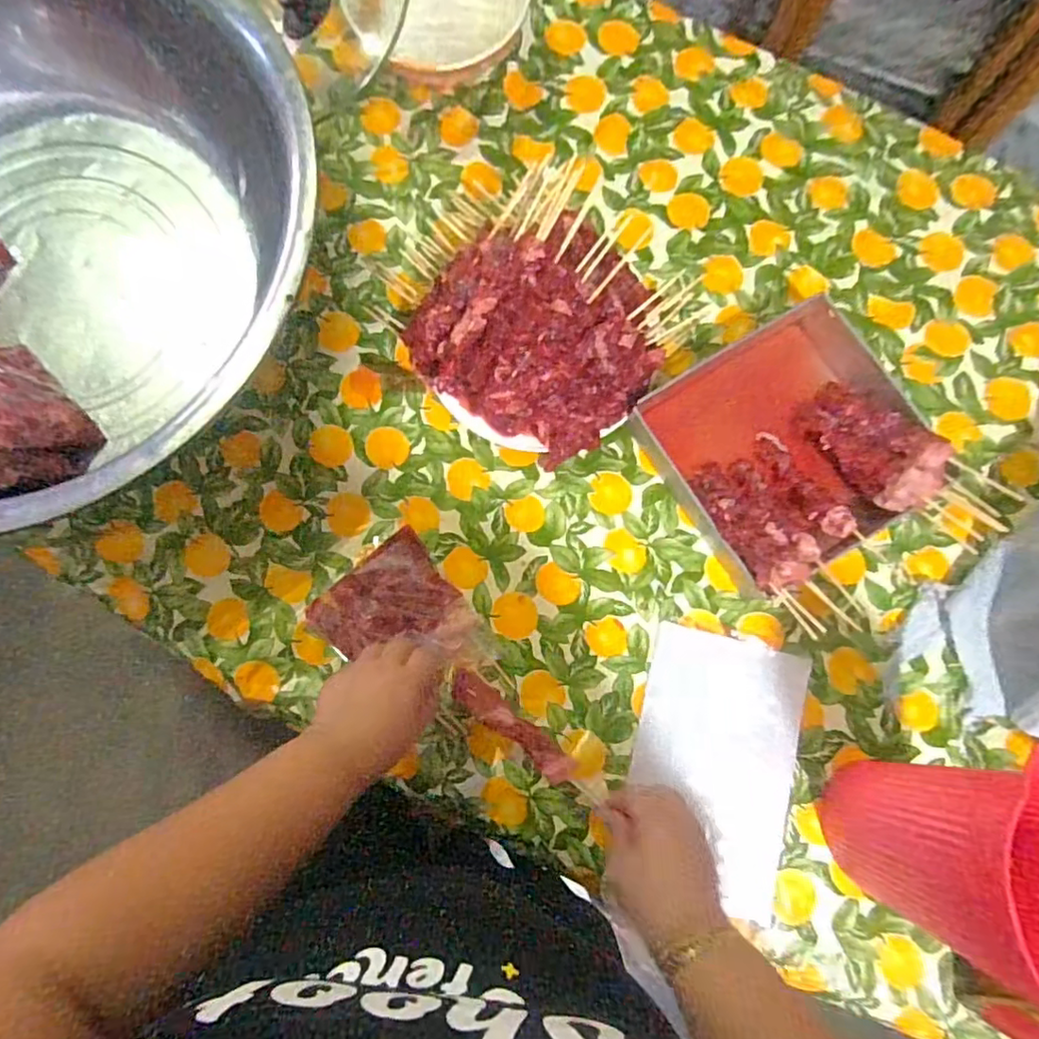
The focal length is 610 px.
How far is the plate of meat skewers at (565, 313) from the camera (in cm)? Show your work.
Endpoints: (439, 216), (629, 413)
Physical size ~ 27.3 cm
Size in pixels = sqrt((629 - 439)**2 + (413 - 216)**2) = 274 px
Distance = focal length * physical size / size in pixels = 610 * 27.3 / 274 = 60.8 cm
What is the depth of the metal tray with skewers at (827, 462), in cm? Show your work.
Endpoints: (812, 298), (974, 540)
Physical size ~ 29.5 cm
Size in pixels = sqrt((974 - 812)**2 + (540 - 298)**2) = 291 px
Distance = focal length * physical size / size in pixels = 610 * 29.5 / 291 = 61.8 cm
